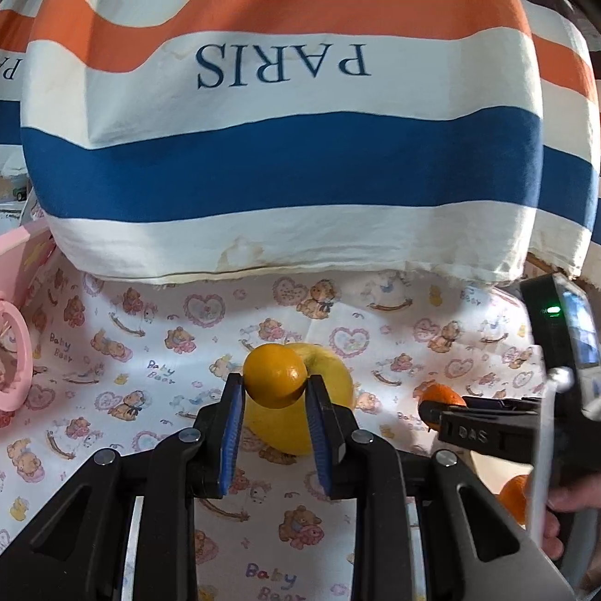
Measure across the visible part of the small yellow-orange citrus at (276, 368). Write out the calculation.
Real span ≈ 2.8 cm
Edges: (263, 407), (284, 346)
Span in the image = √((284 - 263)² + (407 - 346)²) = 65 px
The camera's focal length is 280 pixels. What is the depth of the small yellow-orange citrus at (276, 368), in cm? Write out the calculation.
Distance = focal length · real span / span in the image = 280 · 2.8 / 65 = 12.1 cm
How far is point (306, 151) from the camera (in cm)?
15.7
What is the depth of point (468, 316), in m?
0.223
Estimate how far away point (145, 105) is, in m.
0.144
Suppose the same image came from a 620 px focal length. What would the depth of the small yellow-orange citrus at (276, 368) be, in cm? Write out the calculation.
Distance = focal length · real span / span in the image = 620 · 2.8 / 65 = 26.7 cm
